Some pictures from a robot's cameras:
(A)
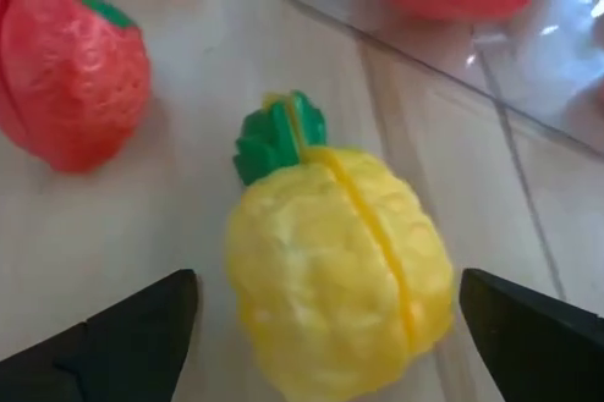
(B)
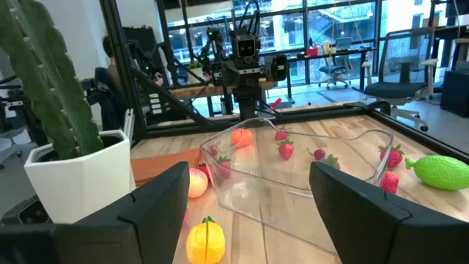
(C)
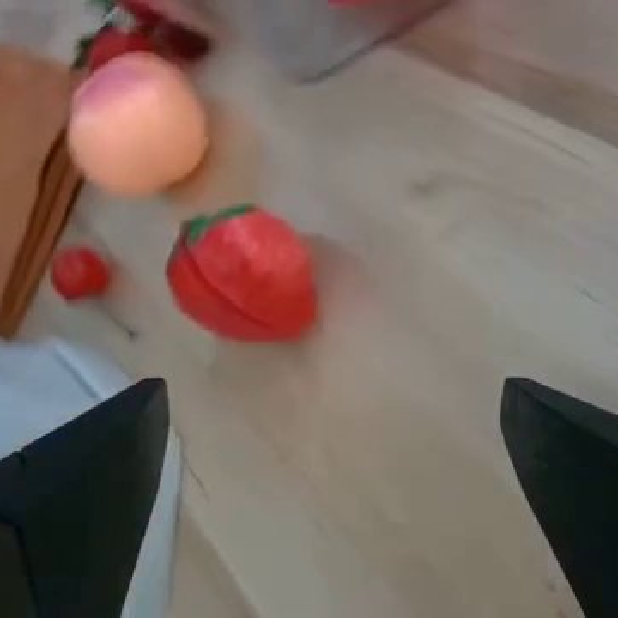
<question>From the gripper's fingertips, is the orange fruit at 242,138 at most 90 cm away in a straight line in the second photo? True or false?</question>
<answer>true</answer>
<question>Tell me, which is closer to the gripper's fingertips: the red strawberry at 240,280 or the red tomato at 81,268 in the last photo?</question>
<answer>the red strawberry</answer>
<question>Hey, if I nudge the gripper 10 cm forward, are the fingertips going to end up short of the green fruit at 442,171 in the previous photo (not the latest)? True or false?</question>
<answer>true</answer>
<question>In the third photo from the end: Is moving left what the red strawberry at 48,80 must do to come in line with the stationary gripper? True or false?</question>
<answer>false</answer>
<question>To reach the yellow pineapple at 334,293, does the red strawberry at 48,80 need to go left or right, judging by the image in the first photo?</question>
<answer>right</answer>
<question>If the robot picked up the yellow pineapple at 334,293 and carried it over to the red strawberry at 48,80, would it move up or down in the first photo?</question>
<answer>up</answer>
